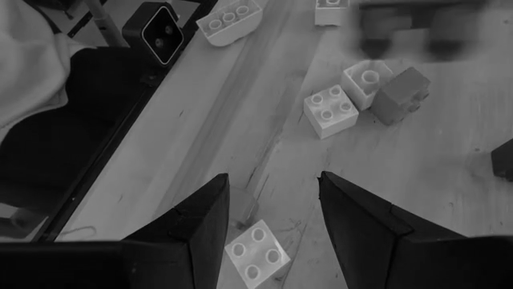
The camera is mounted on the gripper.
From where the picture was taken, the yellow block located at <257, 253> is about 167 millimeters away.
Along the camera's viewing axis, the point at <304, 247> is 182 millimeters out.
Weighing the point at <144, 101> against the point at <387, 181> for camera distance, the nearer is the point at <387, 181>.
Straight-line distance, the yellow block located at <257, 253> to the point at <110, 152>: 168 millimeters.
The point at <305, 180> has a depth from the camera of 203 millimeters.
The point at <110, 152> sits 243 millimeters from the camera.
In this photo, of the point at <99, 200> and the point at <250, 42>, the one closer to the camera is the point at <99, 200>.
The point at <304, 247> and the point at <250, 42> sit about 207 millimeters from each other.
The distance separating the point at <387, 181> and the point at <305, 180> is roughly 60 millimeters.
